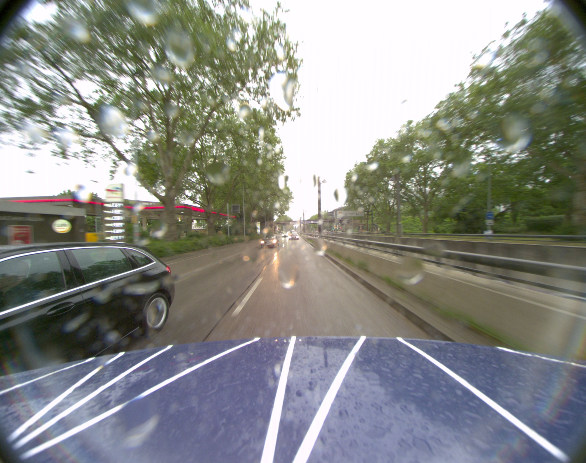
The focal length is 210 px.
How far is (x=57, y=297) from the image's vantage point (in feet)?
6.87

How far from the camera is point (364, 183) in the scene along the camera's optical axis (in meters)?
41.5

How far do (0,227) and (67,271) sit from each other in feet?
77.0

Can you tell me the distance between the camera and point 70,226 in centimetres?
1996

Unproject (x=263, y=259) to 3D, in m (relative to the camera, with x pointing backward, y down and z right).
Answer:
(-12.81, 1.60, -1.93)

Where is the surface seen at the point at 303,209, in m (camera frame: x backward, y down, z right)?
(-50.04, -5.84, 2.37)

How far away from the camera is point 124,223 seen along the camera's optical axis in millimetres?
11145

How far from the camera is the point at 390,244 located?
21.9m

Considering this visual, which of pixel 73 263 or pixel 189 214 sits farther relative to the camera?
pixel 189 214

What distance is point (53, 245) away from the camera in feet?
61.0

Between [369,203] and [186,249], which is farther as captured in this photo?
[369,203]

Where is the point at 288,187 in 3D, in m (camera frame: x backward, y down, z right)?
(-53.99, -12.06, -1.43)

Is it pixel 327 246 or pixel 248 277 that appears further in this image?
pixel 327 246

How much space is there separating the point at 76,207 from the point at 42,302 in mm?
30426

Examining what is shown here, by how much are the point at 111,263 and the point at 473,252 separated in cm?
1554

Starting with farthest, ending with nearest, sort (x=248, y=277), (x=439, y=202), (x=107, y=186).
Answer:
(x=439, y=202) → (x=107, y=186) → (x=248, y=277)

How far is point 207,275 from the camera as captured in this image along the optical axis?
8.77m

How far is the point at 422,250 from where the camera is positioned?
16371 millimetres

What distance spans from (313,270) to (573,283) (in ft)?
30.9

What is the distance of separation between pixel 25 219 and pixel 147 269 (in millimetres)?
23638

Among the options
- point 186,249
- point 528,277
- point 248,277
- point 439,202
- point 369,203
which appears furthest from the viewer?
point 369,203

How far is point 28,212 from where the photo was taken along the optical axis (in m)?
16.6

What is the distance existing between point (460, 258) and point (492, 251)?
6.86 ft
